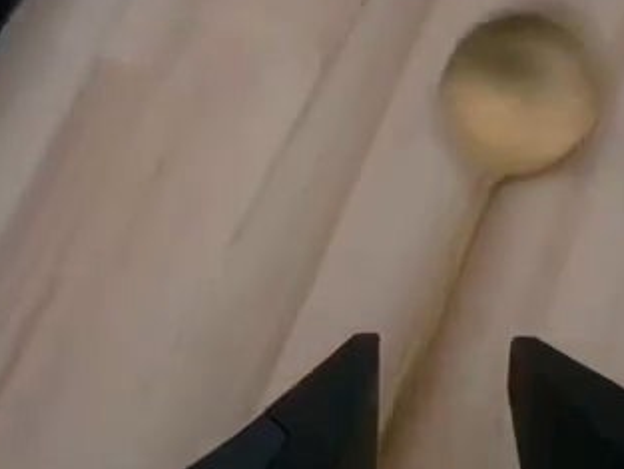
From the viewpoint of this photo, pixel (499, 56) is 16.9 cm away.
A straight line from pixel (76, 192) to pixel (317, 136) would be 6.9 cm long.
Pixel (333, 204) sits 16.8 cm from the camera.
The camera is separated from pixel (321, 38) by 18.5 cm.
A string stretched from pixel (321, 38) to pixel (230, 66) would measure 2.7 cm.
